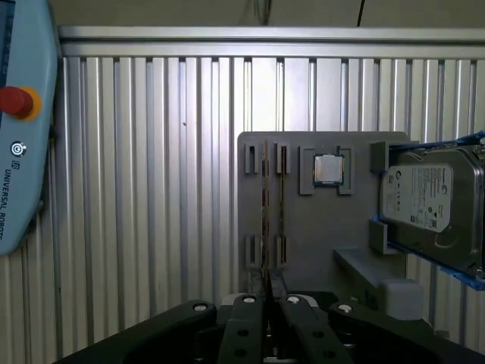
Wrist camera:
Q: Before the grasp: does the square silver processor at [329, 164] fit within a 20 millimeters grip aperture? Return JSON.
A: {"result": false}
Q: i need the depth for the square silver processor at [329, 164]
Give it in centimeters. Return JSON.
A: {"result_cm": 34.7}
